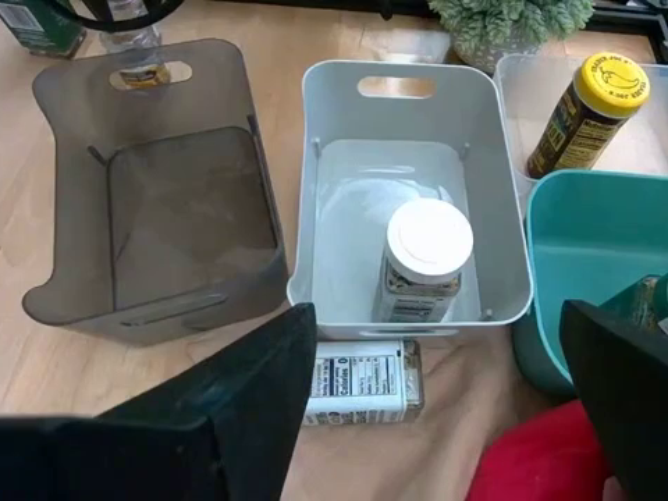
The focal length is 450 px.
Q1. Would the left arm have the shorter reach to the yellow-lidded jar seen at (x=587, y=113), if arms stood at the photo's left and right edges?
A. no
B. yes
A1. A.

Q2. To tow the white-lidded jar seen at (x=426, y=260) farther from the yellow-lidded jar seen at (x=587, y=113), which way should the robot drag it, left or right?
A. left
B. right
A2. A.

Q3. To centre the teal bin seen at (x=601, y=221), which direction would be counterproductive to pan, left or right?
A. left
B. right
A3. A.

